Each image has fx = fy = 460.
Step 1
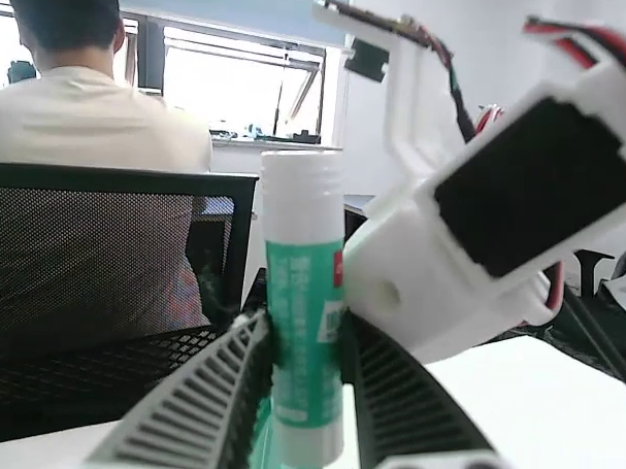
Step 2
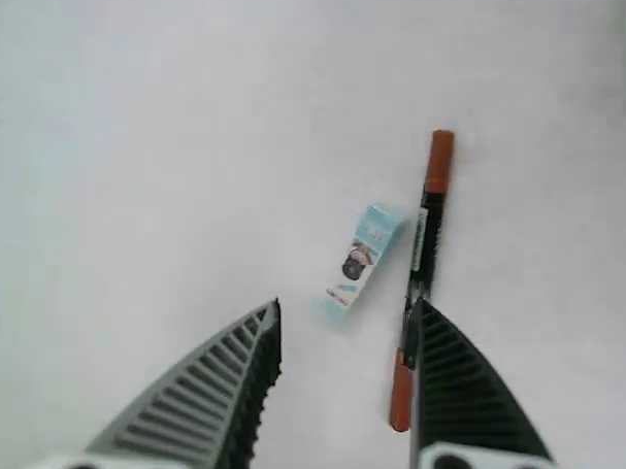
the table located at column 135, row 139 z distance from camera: 30.1 cm.
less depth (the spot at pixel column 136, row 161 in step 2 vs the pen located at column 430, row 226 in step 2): The pen located at column 430, row 226 in step 2.
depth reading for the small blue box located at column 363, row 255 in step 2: 23.5 cm.
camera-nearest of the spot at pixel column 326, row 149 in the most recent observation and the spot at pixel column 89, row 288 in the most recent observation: The spot at pixel column 326, row 149 in the most recent observation.
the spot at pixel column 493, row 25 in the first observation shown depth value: 312.0 cm.
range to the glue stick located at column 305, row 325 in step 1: 11.7 cm.
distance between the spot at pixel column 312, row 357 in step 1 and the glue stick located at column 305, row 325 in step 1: 0.9 cm.
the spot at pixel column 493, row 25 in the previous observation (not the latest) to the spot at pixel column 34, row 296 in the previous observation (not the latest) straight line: 329.9 cm.
